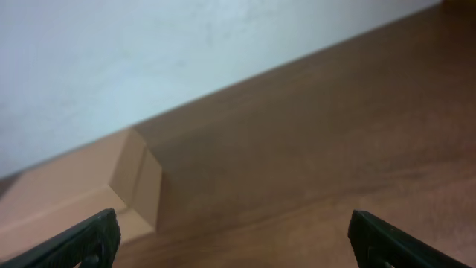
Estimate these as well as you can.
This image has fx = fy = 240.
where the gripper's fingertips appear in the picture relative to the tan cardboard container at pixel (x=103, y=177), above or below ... below
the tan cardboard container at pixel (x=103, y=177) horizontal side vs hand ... left
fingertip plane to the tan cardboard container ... 16.5cm
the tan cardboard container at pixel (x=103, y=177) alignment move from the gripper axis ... 15.9cm left, then 9.6cm down
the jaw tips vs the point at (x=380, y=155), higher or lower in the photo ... lower
